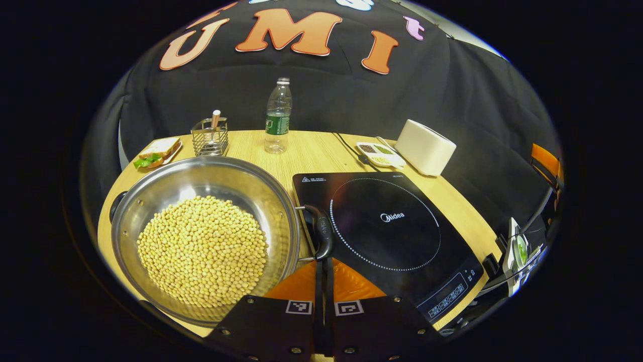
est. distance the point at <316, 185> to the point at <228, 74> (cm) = 60.7
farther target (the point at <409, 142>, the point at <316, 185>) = point at <409, 142>
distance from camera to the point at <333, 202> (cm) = 22.9
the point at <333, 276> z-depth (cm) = 10.1
